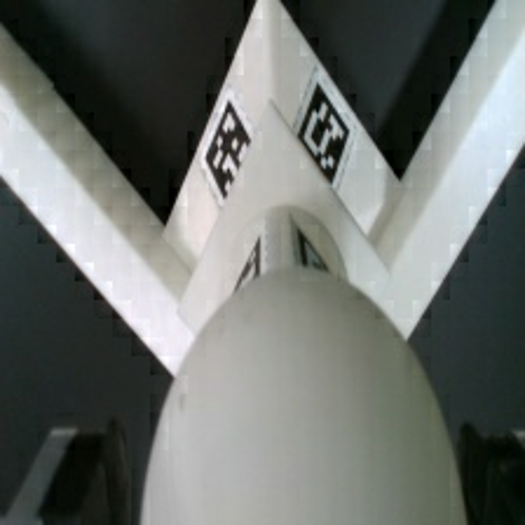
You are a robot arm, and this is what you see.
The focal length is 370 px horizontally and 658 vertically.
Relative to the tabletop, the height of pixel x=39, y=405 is zero inches.
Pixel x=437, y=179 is one inch above the tabletop.
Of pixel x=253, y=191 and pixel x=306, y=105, pixel x=253, y=191 is higher.
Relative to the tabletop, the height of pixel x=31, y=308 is zero inches.
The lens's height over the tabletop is seven inches.
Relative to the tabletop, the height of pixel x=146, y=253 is one inch.
